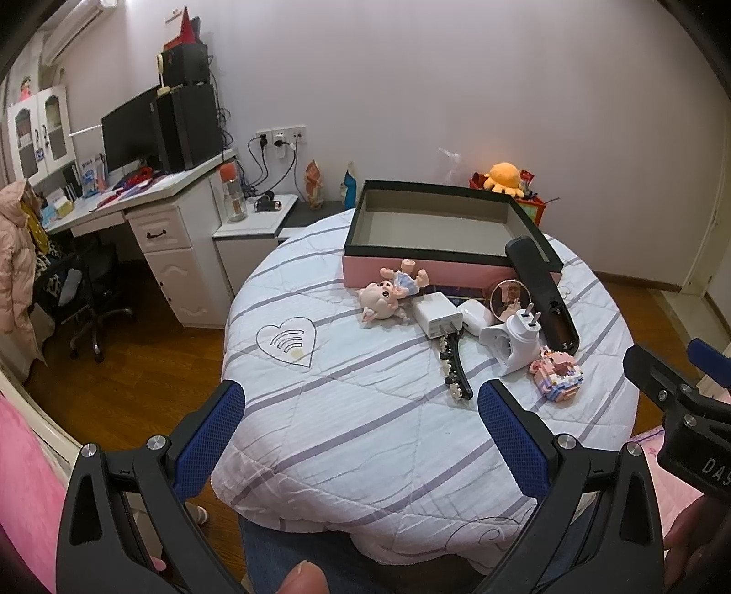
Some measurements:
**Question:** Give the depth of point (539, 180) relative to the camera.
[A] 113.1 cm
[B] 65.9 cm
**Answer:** A

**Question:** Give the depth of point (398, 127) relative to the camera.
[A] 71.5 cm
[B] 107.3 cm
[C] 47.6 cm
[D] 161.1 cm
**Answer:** B

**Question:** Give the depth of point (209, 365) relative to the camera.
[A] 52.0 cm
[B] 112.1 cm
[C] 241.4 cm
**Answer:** B

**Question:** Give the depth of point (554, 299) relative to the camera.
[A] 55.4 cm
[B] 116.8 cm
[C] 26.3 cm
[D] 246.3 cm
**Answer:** C

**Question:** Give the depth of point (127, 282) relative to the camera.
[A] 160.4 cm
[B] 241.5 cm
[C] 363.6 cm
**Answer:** A

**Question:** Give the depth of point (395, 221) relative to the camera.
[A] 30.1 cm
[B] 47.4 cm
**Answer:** B

